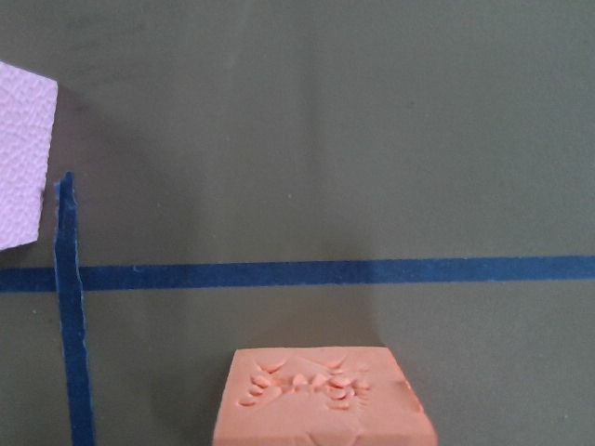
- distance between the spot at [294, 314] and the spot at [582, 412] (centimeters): 13
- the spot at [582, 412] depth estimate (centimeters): 18
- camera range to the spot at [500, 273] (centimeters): 17
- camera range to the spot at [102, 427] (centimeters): 18
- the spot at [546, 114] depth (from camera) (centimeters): 17
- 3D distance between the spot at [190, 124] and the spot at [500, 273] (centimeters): 14
